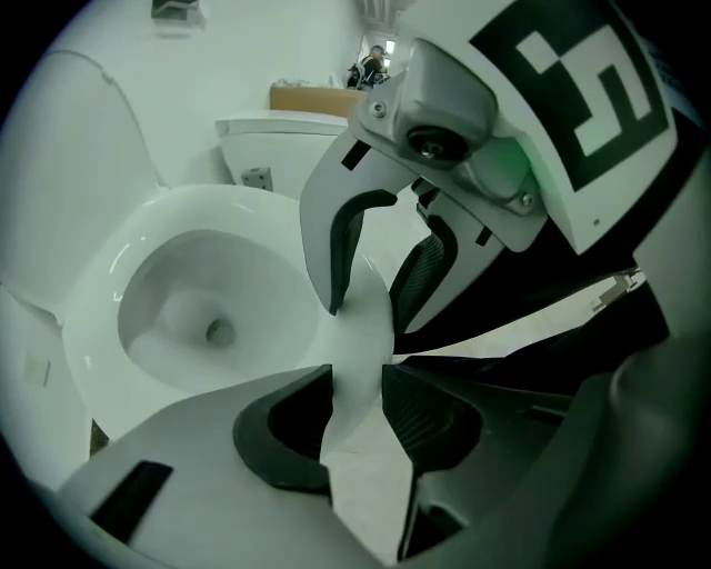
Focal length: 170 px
In this picture, how far from the camera is point (x=398, y=158) in cm?
Answer:
7.2
How far is point (x=412, y=423) from where the picture was taken in cm?
Answer:
6.5
10 centimeters — is point (x=404, y=376) closer than that to the camera? Return a boolean.
Answer:
True
what is distance of point (x=339, y=207) to the camera
Use cm.
Answer:
9.6
Find the depth of point (x=490, y=245). Use cm.
Answer:
8.5
How far away does point (x=446, y=265) sit from the point where this was shot in cm?
Answer:
9.9
